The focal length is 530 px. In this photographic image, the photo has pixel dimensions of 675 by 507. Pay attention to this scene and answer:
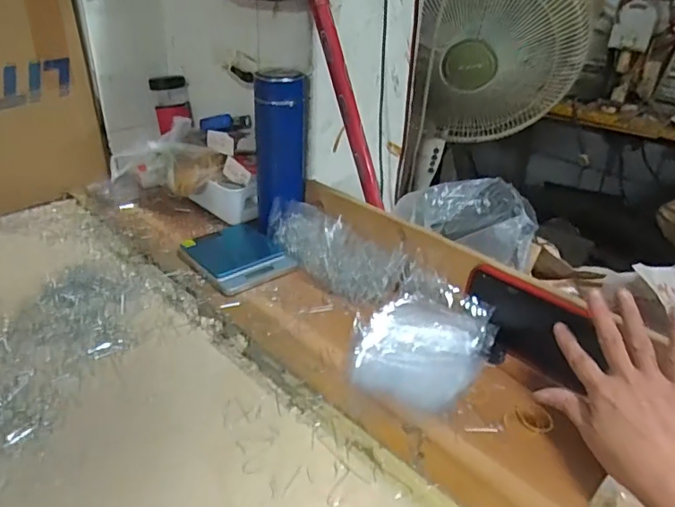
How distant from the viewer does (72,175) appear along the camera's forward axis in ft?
2.743

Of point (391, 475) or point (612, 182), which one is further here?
point (612, 182)

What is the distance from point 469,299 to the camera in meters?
0.571

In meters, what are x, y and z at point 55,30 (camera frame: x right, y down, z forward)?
(-0.389, -0.308, 0.734)

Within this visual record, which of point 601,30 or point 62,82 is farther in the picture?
point 601,30

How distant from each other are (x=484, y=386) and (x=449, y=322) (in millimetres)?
79

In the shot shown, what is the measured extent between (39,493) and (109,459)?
0.051 metres

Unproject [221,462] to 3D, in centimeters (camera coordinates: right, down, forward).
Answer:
(-9.4, 17.0, 43.2)

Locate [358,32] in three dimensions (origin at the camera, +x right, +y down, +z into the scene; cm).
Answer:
(2.8, -29.0, 69.9)

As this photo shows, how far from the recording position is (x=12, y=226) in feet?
2.452

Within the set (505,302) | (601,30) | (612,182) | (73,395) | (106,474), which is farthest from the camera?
(612,182)

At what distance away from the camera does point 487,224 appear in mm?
737

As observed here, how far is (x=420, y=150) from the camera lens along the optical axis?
128.2cm

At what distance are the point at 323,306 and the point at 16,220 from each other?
1.575 ft

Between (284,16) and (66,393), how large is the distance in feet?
1.605

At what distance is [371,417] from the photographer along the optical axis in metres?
0.477

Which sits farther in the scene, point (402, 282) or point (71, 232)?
point (71, 232)

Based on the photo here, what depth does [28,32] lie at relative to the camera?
0.704 metres

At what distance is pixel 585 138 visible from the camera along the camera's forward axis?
7.484 ft

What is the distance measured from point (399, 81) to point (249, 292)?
0.400 meters

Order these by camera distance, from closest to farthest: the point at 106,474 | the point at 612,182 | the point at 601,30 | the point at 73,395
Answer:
the point at 106,474, the point at 73,395, the point at 601,30, the point at 612,182

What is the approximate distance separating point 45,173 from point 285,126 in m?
0.405

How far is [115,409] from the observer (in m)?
0.476
